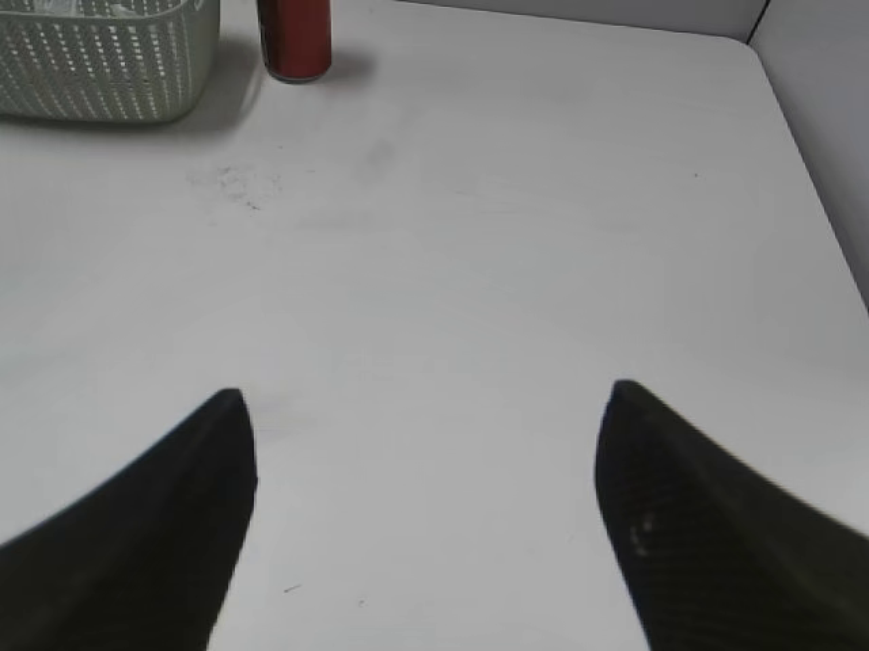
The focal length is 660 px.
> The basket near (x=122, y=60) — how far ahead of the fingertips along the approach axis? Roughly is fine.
14 in
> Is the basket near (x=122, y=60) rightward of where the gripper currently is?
no
